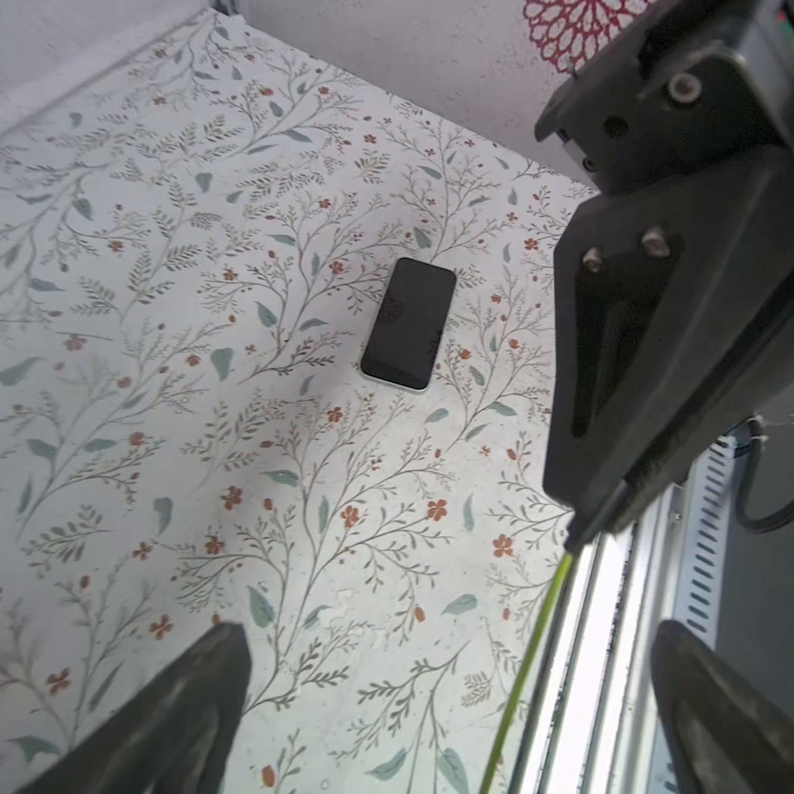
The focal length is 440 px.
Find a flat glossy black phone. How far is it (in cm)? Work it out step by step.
Position in the image: (408, 322)
Edge pixels: (378, 314), (441, 333)
Span in the image = √((441 - 378)² + (333 - 314)²) = 66 px
Physical span ≈ 6.5 cm
Depth = focal length · physical span / span in the image = 440 · 6.5 / 66 = 43.3 cm
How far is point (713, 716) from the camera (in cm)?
7.4
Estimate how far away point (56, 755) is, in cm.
27.2
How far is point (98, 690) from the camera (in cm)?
28.9
